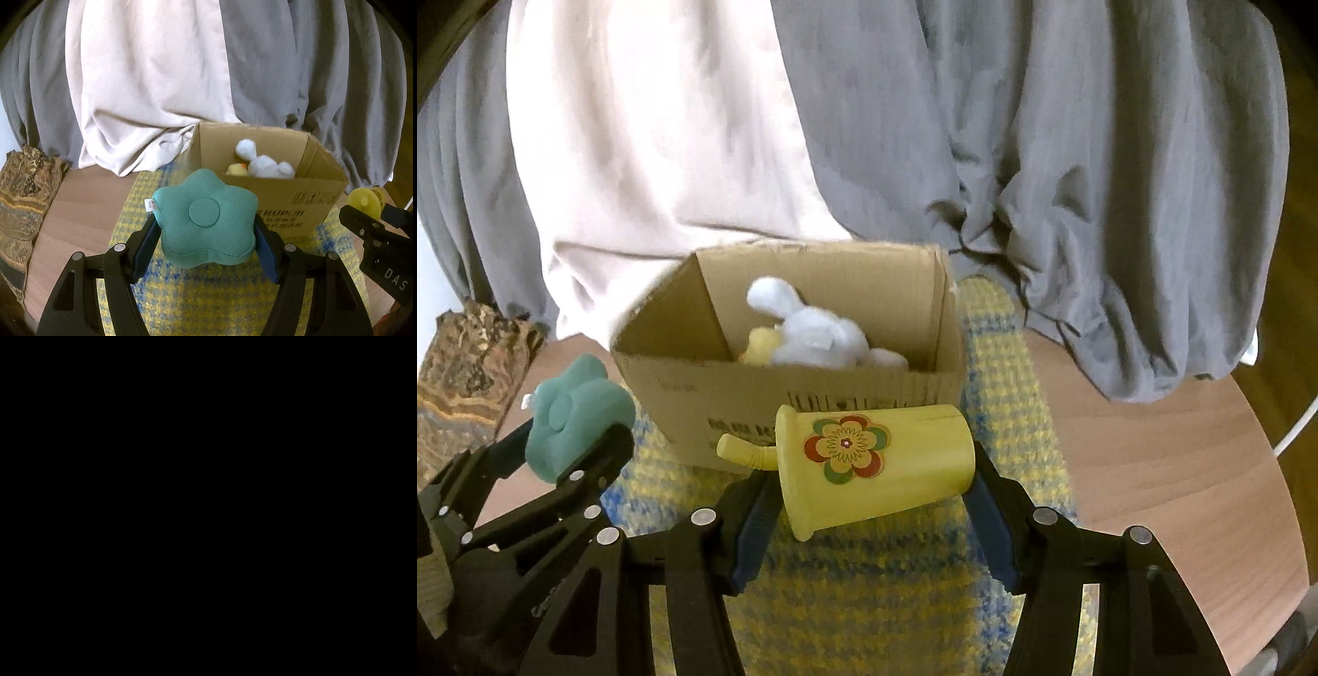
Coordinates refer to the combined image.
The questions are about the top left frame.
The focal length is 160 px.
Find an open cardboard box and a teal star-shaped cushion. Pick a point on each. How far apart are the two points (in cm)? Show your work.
Open cardboard box: pixel (283, 201), depth ≈ 18.4 cm
Teal star-shaped cushion: pixel (206, 220), depth ≈ 9.9 cm
Gap across the image ≈ 10.0 cm
Depth gap = 18.4 - 9.9 = 8.5 cm
Straight-line distance = √(gap across the image² + depth gap²) = √(10.0² + 8.5²) = 13.1 cm
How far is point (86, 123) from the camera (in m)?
0.289
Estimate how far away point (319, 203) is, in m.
0.182
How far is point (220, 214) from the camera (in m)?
0.103
